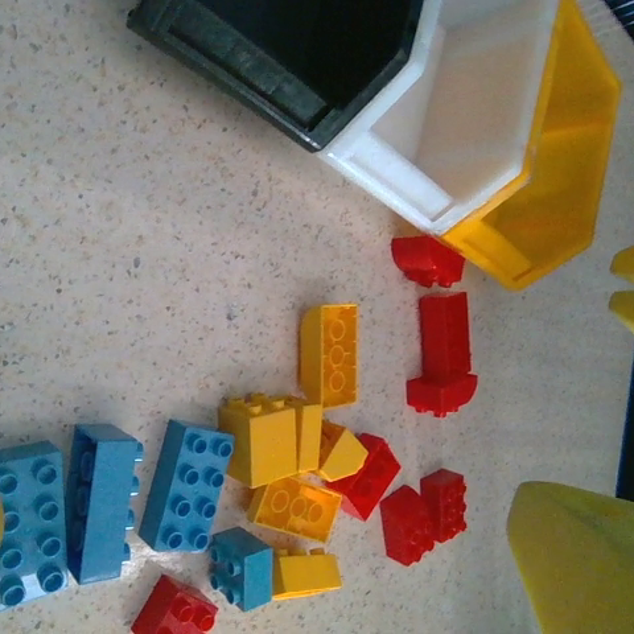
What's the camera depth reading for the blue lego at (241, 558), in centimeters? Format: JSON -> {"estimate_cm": 27.4}
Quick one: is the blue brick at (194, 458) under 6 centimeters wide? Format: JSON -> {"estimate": true}
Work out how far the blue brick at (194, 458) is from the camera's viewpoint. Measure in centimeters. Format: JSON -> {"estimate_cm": 26.4}
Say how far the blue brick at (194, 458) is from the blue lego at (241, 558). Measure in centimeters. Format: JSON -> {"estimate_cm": 6.2}
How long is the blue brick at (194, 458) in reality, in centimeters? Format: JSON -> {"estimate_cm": 6.2}
